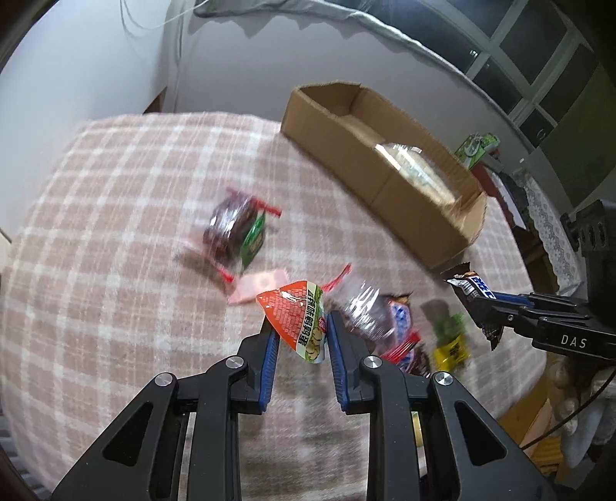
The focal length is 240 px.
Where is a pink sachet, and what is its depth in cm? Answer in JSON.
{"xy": [251, 284], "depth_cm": 17.0}
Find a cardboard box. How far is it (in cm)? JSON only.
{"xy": [338, 122], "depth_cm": 20.5}
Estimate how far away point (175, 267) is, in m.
0.159
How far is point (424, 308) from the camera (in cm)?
21.0
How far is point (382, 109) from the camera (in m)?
0.310
